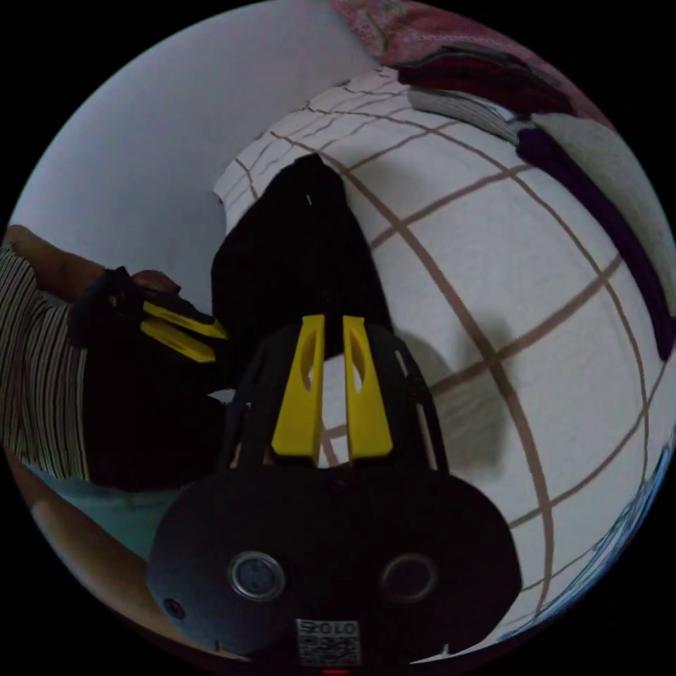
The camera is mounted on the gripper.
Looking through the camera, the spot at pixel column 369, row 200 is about 32.6cm away.
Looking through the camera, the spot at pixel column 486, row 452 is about 17.6cm away.
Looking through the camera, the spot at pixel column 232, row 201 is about 71.8cm away.
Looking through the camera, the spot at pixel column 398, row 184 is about 30.3cm away.
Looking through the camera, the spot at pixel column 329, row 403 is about 30.2cm away.
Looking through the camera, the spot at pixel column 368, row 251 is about 30.3cm away.
